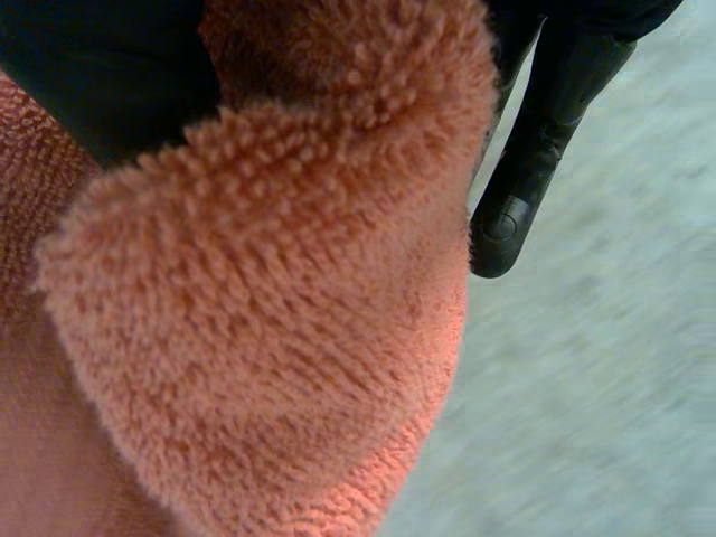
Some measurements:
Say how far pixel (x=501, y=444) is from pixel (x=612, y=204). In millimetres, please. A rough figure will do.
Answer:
Roughly 294 millimeters in a straight line.
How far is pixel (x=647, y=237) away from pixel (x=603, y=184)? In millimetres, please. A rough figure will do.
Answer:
Close to 78 millimeters.
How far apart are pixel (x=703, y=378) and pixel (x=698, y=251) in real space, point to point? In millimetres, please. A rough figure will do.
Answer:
Roughly 132 millimeters.
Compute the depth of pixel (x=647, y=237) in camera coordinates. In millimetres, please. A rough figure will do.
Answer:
That's 474 millimeters.
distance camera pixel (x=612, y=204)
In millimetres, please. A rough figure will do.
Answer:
About 497 millimeters.
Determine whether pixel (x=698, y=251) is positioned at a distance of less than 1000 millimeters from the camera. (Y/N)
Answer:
Y
